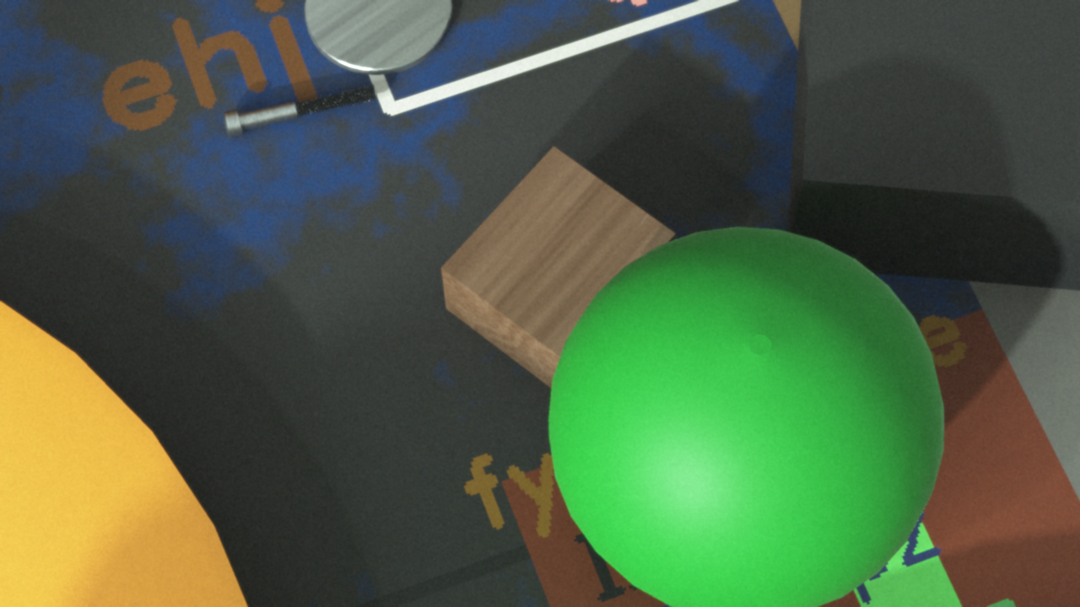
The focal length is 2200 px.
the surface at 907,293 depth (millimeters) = 358
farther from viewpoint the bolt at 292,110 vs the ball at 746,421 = bolt
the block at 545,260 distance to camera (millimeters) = 344
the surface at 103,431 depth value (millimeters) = 332
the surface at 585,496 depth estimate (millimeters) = 305
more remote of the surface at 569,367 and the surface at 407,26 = surface at 407,26
